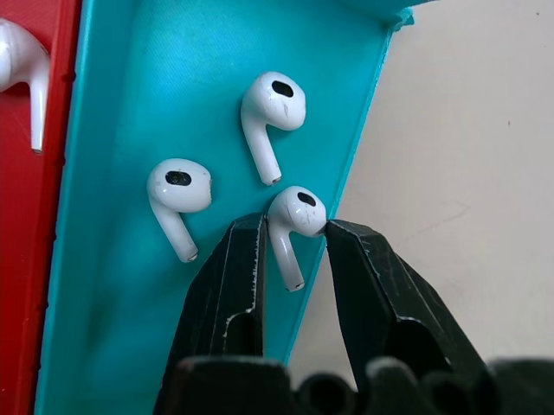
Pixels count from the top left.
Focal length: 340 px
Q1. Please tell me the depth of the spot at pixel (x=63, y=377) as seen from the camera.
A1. About 3.5 in

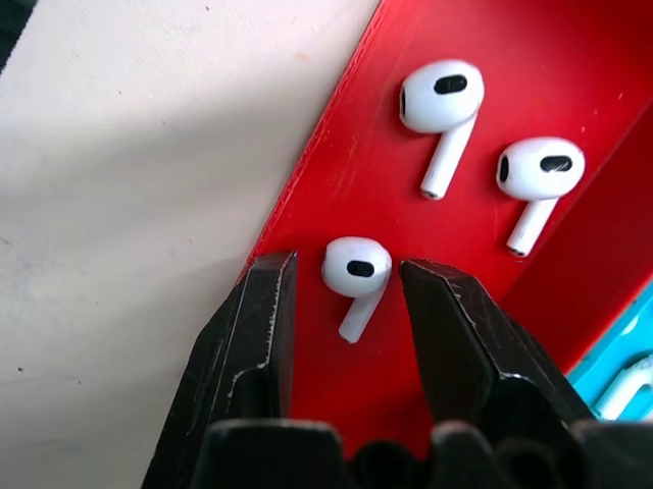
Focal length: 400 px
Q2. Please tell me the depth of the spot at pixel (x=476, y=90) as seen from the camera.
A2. About 3.3 in

